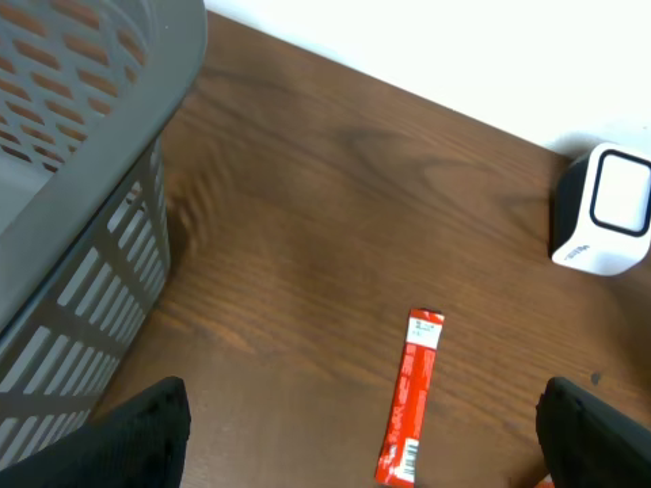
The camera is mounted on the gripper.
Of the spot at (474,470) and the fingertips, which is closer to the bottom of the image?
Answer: the spot at (474,470)
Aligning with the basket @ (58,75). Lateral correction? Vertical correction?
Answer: left 17.3 centimetres, up 4.9 centimetres
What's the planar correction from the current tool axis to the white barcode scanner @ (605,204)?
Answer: right 25.1 centimetres, down 9.1 centimetres
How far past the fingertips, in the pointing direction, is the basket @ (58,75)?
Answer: 19.4 centimetres
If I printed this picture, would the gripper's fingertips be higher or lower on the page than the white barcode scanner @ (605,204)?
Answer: lower
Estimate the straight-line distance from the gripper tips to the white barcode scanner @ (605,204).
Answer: 44.6 centimetres
